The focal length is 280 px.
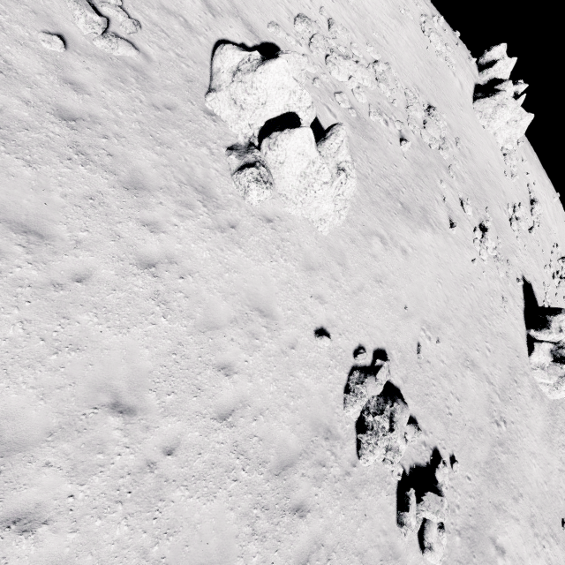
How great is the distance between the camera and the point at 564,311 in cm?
2120

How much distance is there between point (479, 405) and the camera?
14602 millimetres

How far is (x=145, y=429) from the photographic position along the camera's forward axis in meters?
5.95

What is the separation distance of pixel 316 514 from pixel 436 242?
14689 mm

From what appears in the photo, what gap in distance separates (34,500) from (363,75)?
20.6m

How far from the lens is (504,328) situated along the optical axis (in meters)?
19.1

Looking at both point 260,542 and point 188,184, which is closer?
point 260,542

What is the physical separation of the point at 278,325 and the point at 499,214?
81.2ft

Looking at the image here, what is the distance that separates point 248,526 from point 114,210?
8.14 m

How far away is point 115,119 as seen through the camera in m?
7.67

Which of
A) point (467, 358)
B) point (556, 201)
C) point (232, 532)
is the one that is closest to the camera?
point (232, 532)

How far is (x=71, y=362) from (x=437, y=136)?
23442mm

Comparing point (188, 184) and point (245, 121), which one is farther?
point (245, 121)

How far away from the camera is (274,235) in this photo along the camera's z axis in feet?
31.5

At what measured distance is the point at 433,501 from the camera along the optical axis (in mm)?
9820

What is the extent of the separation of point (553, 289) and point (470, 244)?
65.7 ft

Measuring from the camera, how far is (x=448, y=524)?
10648 millimetres

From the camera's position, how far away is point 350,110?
14758 millimetres

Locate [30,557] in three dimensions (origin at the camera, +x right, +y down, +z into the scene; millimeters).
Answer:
(-4025, 4392, 4512)

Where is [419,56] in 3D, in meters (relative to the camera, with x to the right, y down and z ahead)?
(10.63, -17.47, 21.88)

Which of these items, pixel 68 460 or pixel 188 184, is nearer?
pixel 68 460

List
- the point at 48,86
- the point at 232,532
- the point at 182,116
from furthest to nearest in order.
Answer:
the point at 182,116
the point at 48,86
the point at 232,532

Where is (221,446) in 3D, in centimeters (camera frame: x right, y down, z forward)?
(-146, 391, 674)
